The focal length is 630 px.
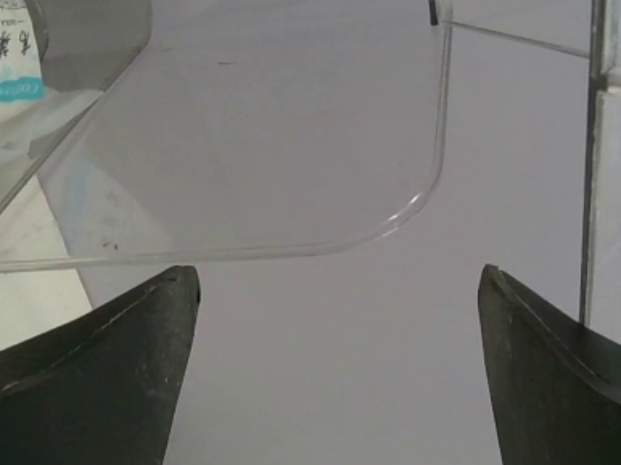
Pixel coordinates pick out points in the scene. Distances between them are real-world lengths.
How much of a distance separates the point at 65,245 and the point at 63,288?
0.334 meters

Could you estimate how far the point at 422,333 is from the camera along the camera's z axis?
1.703 ft

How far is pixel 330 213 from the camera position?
0.680 feet

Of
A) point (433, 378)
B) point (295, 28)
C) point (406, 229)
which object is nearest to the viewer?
point (295, 28)

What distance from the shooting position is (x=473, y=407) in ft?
1.809

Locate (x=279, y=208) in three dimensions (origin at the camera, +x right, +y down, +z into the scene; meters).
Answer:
(-0.010, -0.008, 0.214)

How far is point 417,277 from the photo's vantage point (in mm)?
491

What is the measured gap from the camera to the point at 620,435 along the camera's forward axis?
6.8cm

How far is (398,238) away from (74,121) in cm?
26.3

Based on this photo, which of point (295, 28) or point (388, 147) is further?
point (295, 28)

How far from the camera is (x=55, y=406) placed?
0.285 ft

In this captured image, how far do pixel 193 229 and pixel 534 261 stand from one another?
32.1cm

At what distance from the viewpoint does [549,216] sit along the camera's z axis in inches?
17.31

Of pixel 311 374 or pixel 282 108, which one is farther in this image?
pixel 311 374

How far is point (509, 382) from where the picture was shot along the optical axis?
119 mm

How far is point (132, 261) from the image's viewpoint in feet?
0.702

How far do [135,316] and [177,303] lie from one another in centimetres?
2.4

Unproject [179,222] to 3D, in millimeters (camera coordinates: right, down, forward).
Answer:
(-45, -3, 221)

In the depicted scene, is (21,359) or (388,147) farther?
(388,147)

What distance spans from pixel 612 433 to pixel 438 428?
1.752ft

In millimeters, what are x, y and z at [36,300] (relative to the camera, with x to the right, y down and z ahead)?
(-209, 51, 501)

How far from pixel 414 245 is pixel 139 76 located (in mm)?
246

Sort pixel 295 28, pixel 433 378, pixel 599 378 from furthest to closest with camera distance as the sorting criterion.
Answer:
pixel 433 378 > pixel 295 28 > pixel 599 378
